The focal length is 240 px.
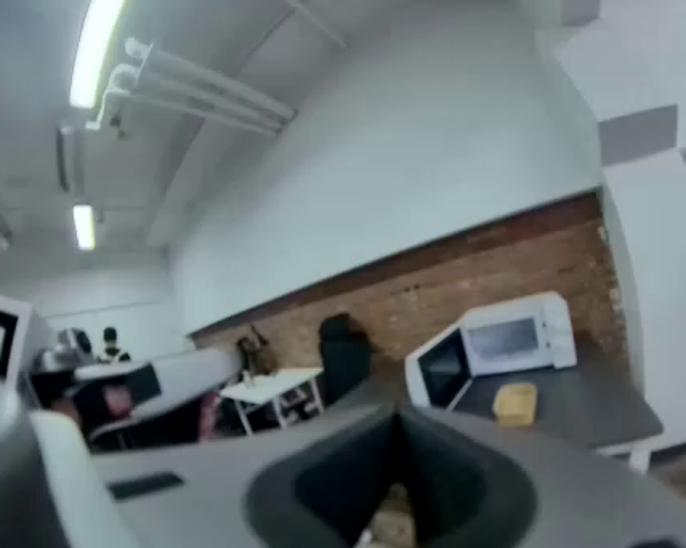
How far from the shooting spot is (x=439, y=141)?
1097 millimetres

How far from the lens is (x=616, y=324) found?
0.674m

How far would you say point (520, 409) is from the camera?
0.506 meters

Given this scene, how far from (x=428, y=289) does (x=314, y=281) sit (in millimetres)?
813

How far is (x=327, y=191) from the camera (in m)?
1.617

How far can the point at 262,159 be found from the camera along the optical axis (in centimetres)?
214.5

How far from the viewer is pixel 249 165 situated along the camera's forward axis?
229.8 cm

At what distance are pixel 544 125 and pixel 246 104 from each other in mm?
2101

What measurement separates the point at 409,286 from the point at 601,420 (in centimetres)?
115.7

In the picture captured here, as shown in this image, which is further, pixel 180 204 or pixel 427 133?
pixel 180 204

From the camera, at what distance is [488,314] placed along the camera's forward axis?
33.47 inches

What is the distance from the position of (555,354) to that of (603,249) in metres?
0.619

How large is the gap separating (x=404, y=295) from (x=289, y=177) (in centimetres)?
128.8

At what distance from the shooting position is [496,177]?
36.75 inches

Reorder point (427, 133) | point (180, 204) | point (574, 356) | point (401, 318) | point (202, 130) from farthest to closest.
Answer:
point (180, 204), point (202, 130), point (401, 318), point (427, 133), point (574, 356)

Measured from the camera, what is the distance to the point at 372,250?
4.616ft

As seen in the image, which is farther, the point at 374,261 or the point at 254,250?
the point at 254,250

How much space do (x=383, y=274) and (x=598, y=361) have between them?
1.216 metres

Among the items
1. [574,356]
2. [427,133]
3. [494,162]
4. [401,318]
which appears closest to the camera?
[574,356]

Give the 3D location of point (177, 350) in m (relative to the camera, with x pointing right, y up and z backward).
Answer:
(-3.273, -1.406, -4.298)

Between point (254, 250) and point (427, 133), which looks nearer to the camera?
point (427, 133)

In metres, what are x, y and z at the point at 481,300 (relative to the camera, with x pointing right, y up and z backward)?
(0.726, -0.137, -1.129)

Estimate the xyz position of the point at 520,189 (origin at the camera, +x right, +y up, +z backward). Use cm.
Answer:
(77.1, 39.5, -86.8)
